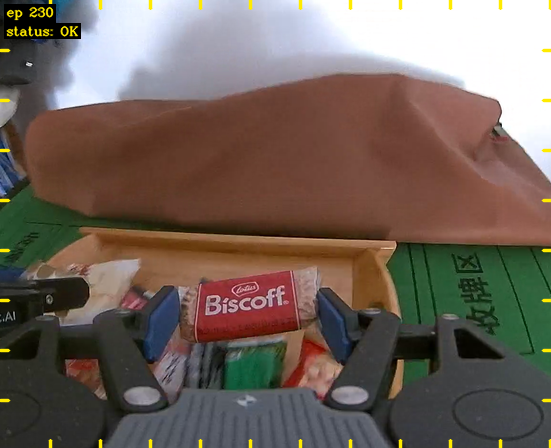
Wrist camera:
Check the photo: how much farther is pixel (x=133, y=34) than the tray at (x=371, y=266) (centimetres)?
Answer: 46.9cm
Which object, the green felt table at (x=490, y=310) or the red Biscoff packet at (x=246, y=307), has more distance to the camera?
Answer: The green felt table
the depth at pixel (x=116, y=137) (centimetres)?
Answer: 44.1cm
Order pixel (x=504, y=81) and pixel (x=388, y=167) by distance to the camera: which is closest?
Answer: Pixel (x=388, y=167)
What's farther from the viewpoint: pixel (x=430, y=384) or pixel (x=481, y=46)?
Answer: Pixel (x=481, y=46)
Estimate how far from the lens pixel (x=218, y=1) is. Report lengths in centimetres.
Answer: 70.8cm
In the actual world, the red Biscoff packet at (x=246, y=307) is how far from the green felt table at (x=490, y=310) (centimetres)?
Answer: 26.8cm
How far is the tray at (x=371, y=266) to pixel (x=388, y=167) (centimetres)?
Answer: 14.9cm
